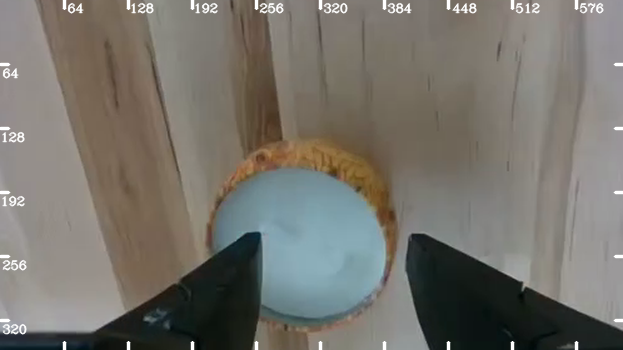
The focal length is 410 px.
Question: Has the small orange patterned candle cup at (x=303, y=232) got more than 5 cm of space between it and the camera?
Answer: Yes

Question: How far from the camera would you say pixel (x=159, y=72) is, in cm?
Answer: Approx. 15.2 cm

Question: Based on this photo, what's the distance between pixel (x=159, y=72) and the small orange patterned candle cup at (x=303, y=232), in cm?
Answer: Approx. 8.4 cm

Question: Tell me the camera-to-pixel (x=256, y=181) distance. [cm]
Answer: Approx. 11.5 cm

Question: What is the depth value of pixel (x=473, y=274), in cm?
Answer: Approx. 8.0 cm

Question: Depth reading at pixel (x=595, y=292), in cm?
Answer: Approx. 15.2 cm

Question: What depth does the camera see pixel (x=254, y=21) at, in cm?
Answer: Approx. 14.1 cm

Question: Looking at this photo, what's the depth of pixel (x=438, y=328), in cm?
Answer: Approx. 8.7 cm

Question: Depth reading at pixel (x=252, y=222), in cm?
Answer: Approx. 12.0 cm

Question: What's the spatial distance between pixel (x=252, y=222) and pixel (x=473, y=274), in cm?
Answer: Approx. 6.4 cm

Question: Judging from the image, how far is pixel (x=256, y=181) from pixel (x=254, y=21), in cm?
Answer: Approx. 6.1 cm

